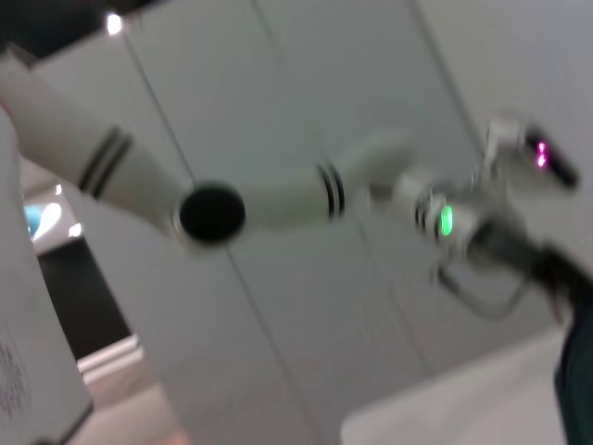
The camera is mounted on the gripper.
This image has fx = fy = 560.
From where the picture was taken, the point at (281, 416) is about 1.66 metres away.
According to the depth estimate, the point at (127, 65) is 1.64 metres from the camera.
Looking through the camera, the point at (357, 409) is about 1.63 metres away.
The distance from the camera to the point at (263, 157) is 1.61 metres.
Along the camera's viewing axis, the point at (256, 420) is 1.67 metres out.
